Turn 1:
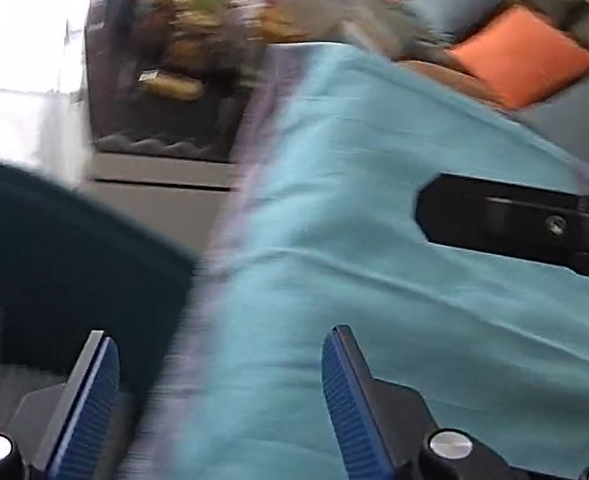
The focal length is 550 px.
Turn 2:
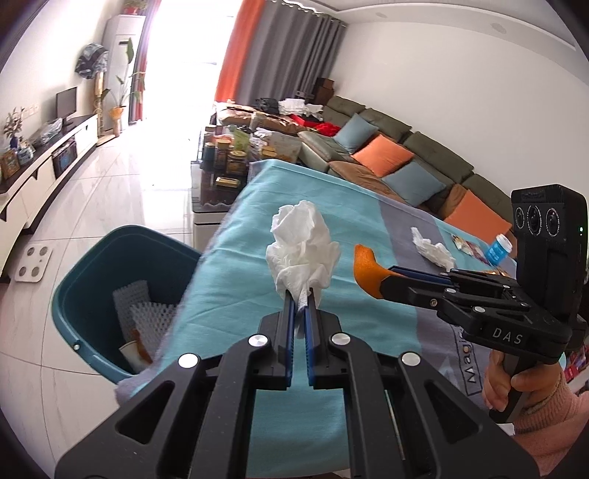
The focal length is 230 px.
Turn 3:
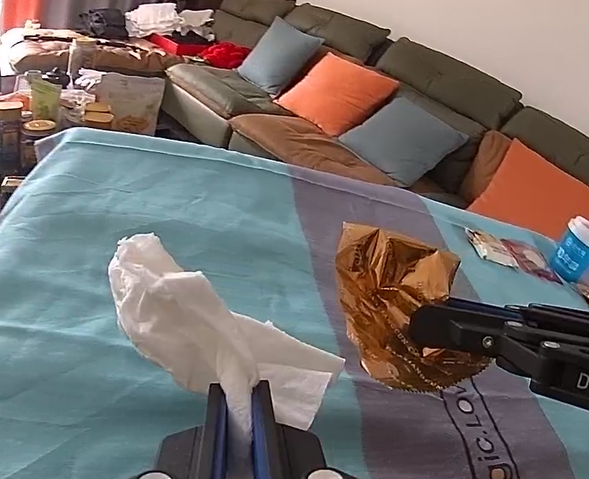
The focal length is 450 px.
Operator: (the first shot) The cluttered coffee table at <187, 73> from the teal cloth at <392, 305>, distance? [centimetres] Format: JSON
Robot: {"estimate_cm": 84.6}
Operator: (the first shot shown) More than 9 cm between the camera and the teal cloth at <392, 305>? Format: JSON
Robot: {"estimate": true}
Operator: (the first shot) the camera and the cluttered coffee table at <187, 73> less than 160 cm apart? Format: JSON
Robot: {"estimate": true}
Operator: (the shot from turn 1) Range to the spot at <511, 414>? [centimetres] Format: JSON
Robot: {"estimate_cm": 18.9}
